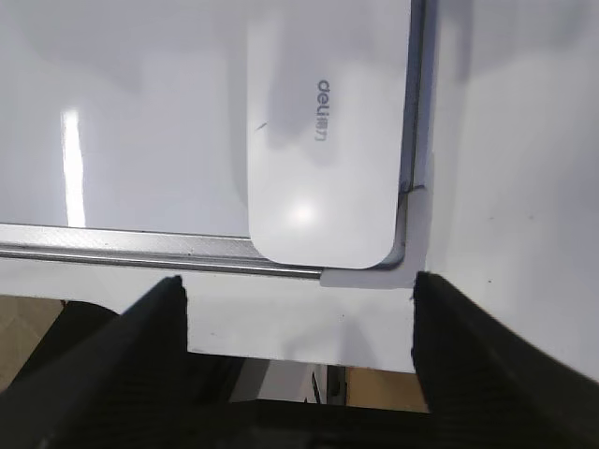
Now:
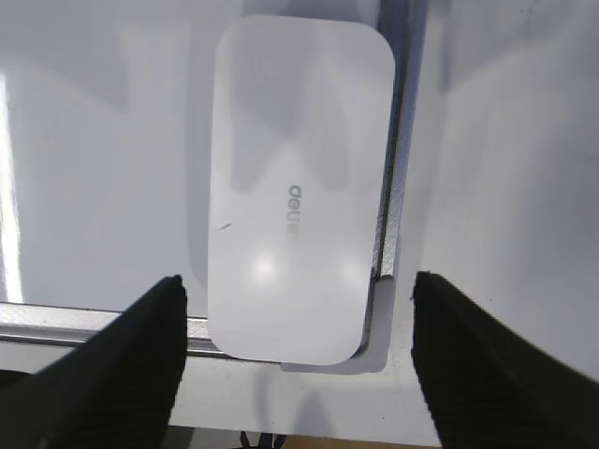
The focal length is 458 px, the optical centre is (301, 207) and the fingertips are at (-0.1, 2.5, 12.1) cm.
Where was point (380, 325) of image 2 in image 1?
[415, 239]
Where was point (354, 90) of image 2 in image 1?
out of view
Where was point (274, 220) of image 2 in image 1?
[305, 116]
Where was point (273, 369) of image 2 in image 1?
[314, 286]
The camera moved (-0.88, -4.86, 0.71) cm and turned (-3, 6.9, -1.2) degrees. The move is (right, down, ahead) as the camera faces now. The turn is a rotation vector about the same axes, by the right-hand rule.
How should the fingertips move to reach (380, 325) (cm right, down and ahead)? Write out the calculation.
Same point in image 1: (415, 239)
Lens distortion: small
Without the rotation = (415, 239) rotated by (3, -6.9, 1.2) degrees = (357, 216)
Parallax in y = 216 - 325 = -109 px
Pixels from centre = 216 - 207 = 9 px
Depth = (focal length * move down - pixels from centre * move ahead) / parallax = (458 * (-4.86) - 9 * 0.71) / (-109) = (-2225.88 - 6.39) / (-109) = -2232.27 / (-109) = 20.5 cm
Right of the camera = (x - centre x) * depth / focal length = (380 - 301) * 20.5 / 458 = 3.5 cm
Down from the camera = (y - centre y) * depth / focal length = (325 - 207) * 20.5 / 458 = 5.3 cm
Offset = (right, down, depth) - fingertips = (3.5, 5.3, 20.5) - (-0.1, 2.5, 12.1) = (3.6, 2.8, 8.4) cm
Between the fingers? no
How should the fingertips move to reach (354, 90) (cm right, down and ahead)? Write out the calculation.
Same point in image 1: out of view, so can't triangulate
Depth: about 15.5 cm
Right of the camera = (x - centre x) * depth / focal length = (354 - 301) * 15.5 / 458 = 1.8 cm
Down from the camera = (y - centre y) * depth / focal length = (90 - 207) * 15.5 / 458 = -4.0 cm
Offset = (right, down, depth) - fingertips = (1.8, -4.0, 15.5) - (-0.1, 2.5, 12.1) = (1.9, -6.5, 3.4) cm
Between the fingers? no
